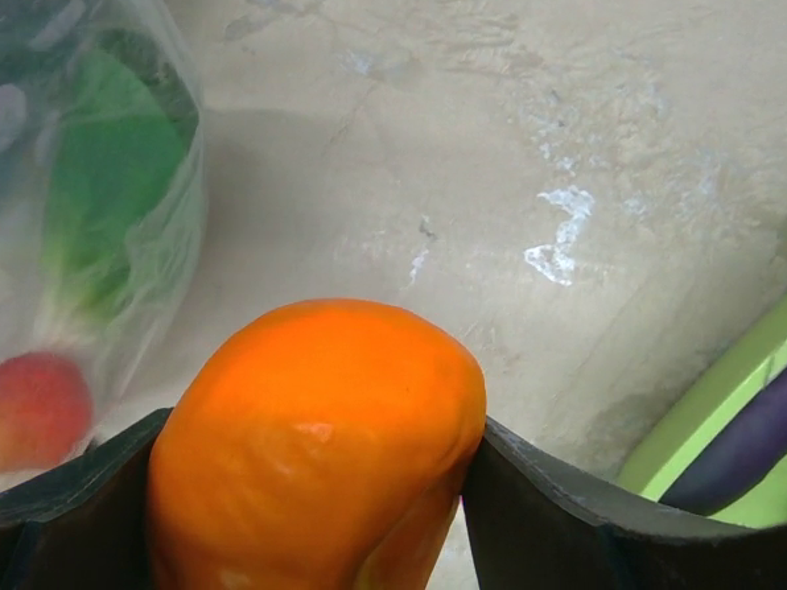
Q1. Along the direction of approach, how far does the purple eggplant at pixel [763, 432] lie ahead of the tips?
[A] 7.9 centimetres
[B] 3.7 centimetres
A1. A

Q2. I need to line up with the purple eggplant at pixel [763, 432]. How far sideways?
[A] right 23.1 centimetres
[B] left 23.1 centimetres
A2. A

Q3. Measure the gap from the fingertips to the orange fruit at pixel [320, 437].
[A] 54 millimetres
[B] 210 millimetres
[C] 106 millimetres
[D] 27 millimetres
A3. A

